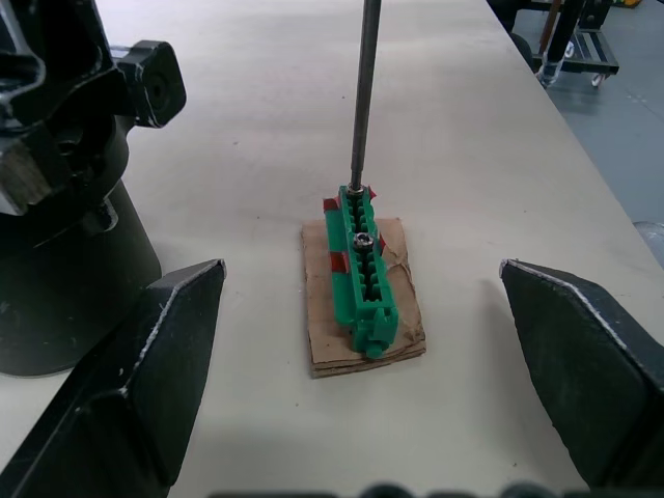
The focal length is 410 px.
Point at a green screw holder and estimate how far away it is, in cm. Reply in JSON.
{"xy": [365, 308], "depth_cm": 8.5}
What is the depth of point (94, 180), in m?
0.07
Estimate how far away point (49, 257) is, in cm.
7.3
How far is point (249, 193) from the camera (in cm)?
13.4
